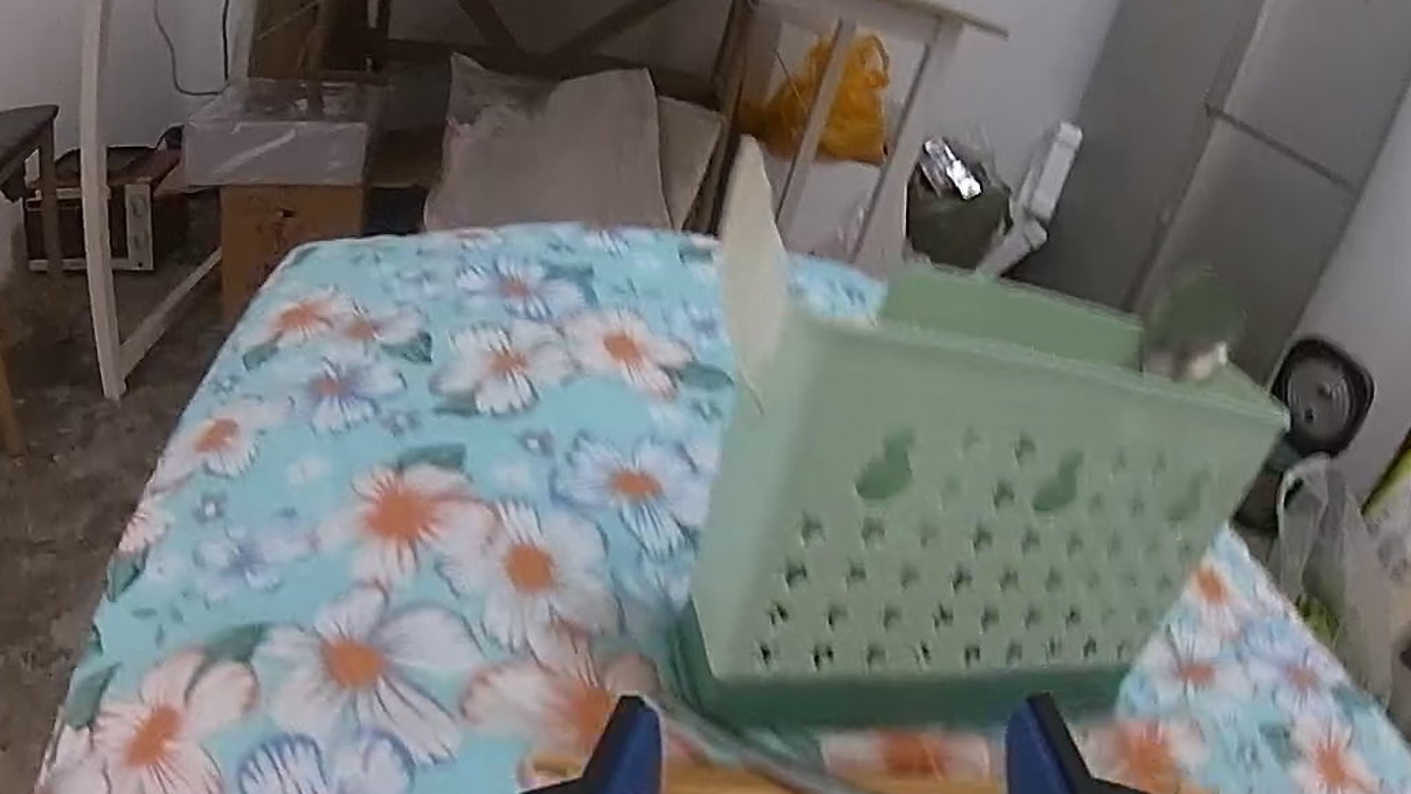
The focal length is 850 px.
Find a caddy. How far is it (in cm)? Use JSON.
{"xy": [960, 527], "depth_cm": 24.9}
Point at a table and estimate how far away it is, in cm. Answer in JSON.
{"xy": [329, 582], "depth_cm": 24.5}
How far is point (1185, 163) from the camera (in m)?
1.798
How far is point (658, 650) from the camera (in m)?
0.288
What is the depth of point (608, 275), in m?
0.455
